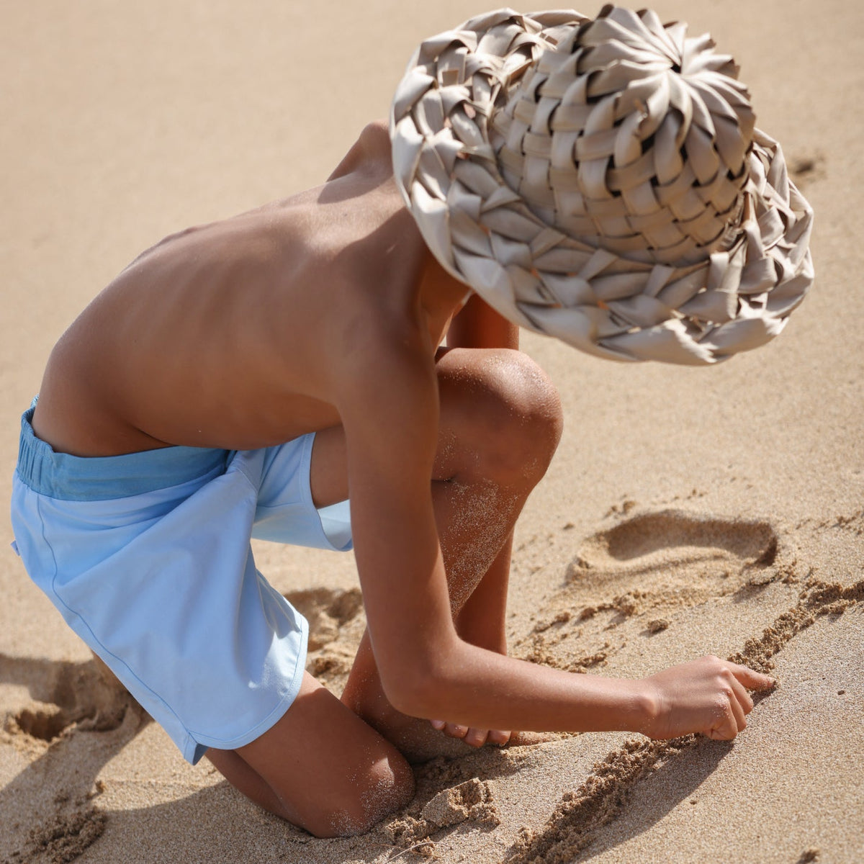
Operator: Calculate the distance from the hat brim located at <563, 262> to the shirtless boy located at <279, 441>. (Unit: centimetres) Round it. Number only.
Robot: 41
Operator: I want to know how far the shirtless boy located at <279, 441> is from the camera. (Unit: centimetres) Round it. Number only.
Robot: 145
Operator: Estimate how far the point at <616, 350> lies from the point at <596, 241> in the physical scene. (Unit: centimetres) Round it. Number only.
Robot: 8
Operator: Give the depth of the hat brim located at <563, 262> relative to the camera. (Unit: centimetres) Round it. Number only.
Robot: 115
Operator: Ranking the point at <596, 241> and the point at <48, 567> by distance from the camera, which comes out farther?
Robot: point at <48, 567>
